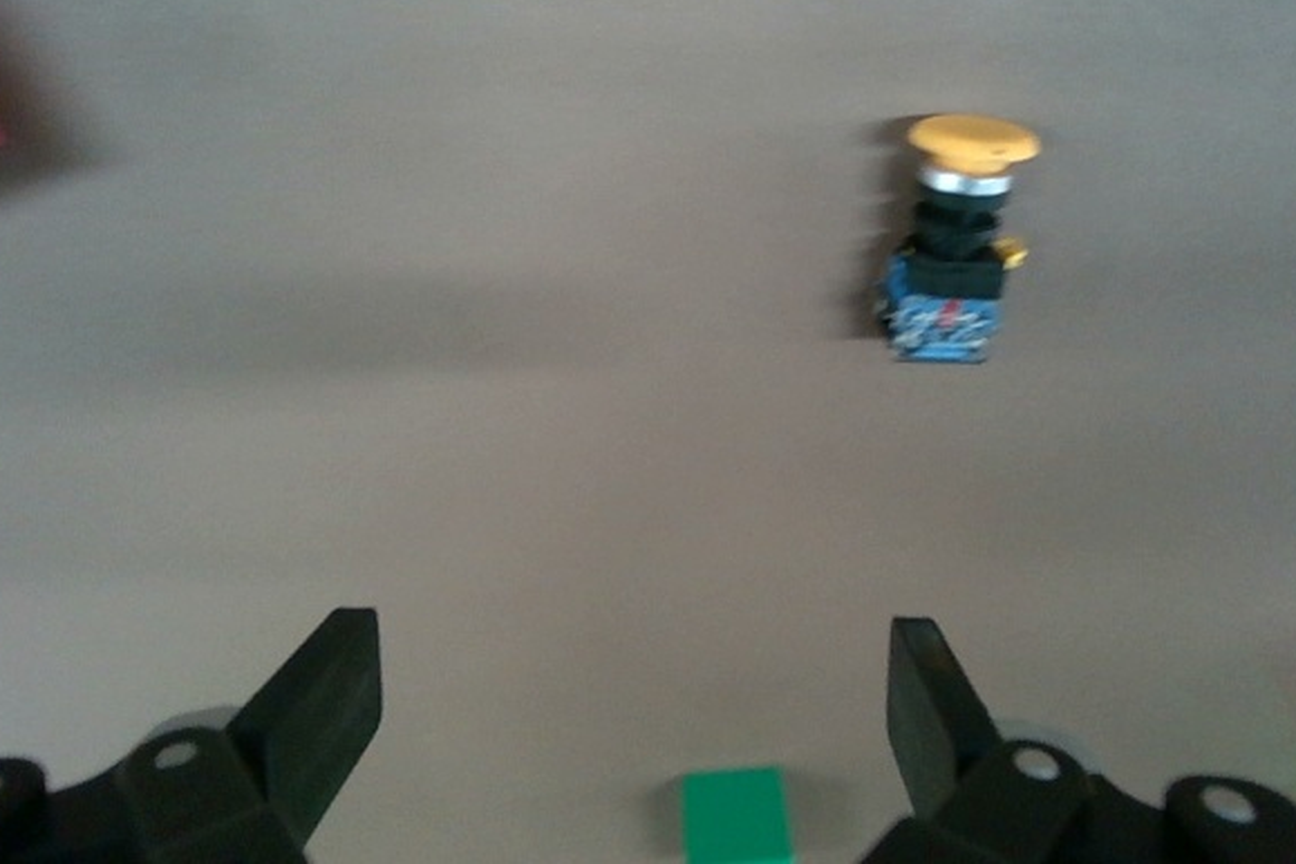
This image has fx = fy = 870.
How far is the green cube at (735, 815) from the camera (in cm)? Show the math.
True size ≈ 4.9 cm
Opposite edges: (683, 815), (786, 815)
Size in the image = 786 - 683 = 103 px
Depth = focal length * true size / size in the image = 870 * 4.9 / 103 = 41.4 cm
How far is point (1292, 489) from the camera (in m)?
0.364
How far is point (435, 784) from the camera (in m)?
0.424
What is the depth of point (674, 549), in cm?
36.7
